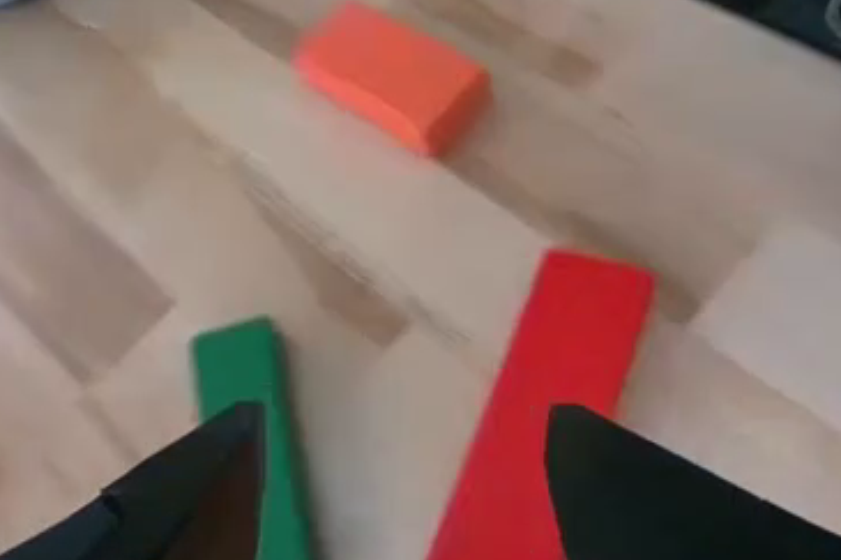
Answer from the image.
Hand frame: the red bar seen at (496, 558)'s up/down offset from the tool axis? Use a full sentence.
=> From the hand camera's perspective, the red bar seen at (496, 558) is offset from the gripper centerline by 52mm down.
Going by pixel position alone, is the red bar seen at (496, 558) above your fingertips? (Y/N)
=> N.
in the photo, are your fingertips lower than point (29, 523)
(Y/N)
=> N.
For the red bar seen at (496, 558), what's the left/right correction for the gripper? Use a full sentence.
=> Measured sideways from the fingers, the position of the red bar seen at (496, 558) is 22mm right.
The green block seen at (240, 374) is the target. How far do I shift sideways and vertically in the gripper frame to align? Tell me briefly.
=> Shift 40mm left and 30mm down.
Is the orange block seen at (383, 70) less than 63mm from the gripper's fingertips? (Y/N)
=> N
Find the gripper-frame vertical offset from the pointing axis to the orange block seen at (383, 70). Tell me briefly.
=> Move 47mm up.
